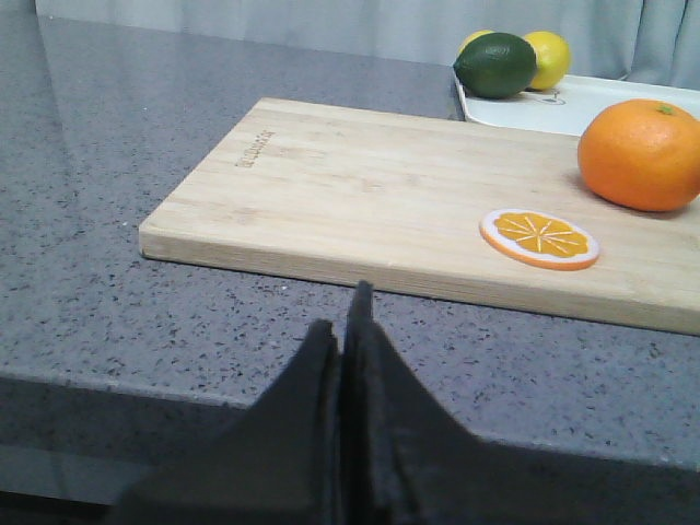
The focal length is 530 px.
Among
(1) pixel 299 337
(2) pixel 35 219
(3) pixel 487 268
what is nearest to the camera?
(1) pixel 299 337

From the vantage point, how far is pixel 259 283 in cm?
25.0

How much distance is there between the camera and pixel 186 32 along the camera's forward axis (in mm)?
763

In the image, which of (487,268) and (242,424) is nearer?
(242,424)

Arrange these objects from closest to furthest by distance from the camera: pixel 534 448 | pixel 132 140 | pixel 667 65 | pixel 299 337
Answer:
pixel 534 448 → pixel 299 337 → pixel 132 140 → pixel 667 65

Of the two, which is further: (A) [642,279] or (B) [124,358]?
(A) [642,279]

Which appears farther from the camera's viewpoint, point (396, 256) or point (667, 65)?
point (667, 65)

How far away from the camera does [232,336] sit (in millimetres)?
217

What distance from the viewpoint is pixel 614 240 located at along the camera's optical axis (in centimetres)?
29.0

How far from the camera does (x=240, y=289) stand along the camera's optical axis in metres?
0.244

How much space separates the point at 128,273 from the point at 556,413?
0.190m

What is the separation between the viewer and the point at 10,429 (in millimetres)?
196

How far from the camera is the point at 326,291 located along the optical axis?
249mm

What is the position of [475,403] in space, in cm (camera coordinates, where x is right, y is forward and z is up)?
(4.5, 19.6, -6.0)

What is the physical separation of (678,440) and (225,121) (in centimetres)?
37.8

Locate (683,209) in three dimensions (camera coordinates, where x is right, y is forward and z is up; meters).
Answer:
(0.206, 0.335, 0.018)

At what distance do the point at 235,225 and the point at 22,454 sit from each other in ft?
0.411

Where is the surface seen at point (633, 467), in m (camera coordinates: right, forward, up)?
(0.095, 0.182, -0.077)

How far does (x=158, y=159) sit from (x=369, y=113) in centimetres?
17.6

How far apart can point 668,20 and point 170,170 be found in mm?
661

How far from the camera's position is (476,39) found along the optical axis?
57.6 centimetres

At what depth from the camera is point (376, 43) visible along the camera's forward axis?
2.443 feet

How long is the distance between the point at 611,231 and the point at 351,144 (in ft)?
0.579
